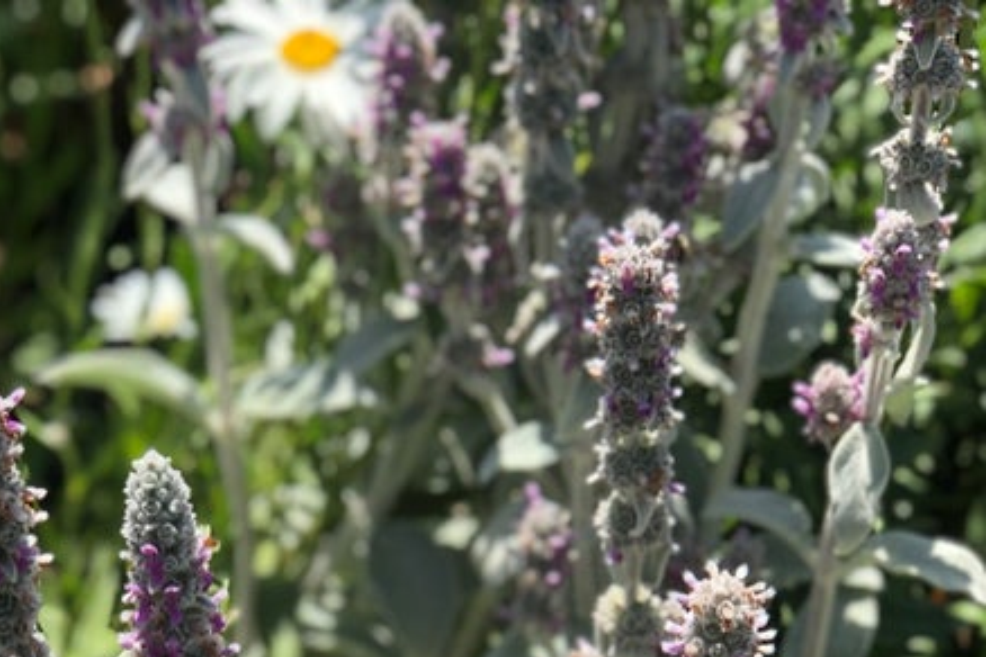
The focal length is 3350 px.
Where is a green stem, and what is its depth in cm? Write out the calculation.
Position in the image: (226, 399)
Opposite edges: (194, 133), (253, 655)
Size in pixels = √((253 - 194)² + (655 - 133)²) = 525 px
Physical size ≈ 15.0 cm
Depth = focal length × physical size / size in pixels = 3350 × 15.0 / 525 = 95.7 cm
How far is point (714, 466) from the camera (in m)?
0.86
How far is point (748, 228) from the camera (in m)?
0.80
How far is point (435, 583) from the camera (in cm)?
94.7
